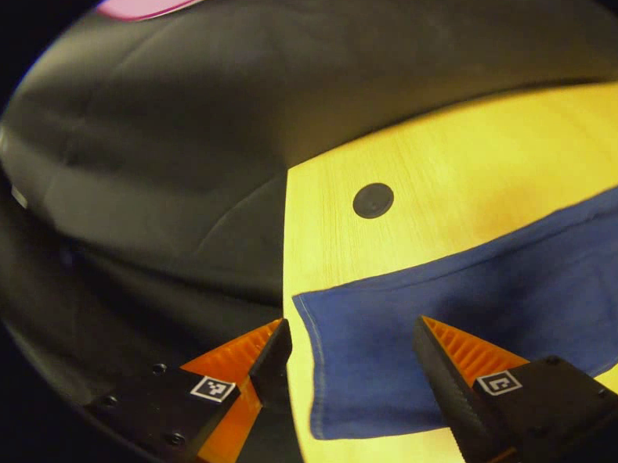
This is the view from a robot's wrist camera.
Question: Estimate the distance between the camera and pixel x=370, y=366. (in centimetres) Round it.
Answer: About 22 cm

Question: Estimate the distance between the camera and pixel x=204, y=366. (in centimetres) Round it.
Answer: About 9 cm

Question: Estimate the distance between the camera and pixel x=369, y=370. (in centimetres) Round it.
Answer: About 22 cm

Question: Estimate the distance between the camera and pixel x=350, y=375. (in centimetres) Round it.
Answer: About 23 cm

Question: Estimate the distance between the camera and pixel x=377, y=224. (in centimetres) Round it.
Answer: About 30 cm

